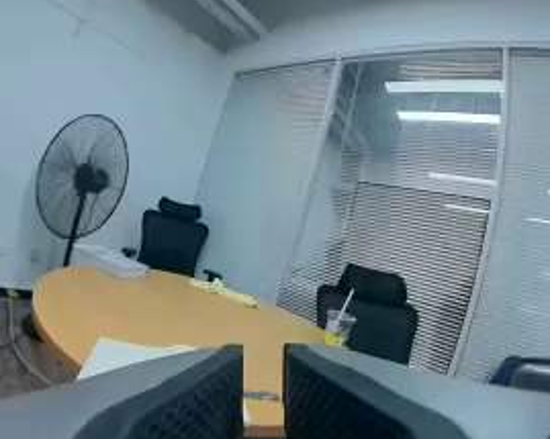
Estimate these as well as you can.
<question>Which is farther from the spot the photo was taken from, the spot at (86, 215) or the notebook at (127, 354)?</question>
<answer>spot at (86, 215)</answer>
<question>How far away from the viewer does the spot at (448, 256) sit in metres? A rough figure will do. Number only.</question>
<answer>1.5</answer>
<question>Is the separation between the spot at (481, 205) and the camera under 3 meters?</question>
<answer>Yep</answer>
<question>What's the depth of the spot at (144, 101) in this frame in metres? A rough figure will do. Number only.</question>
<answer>2.3</answer>
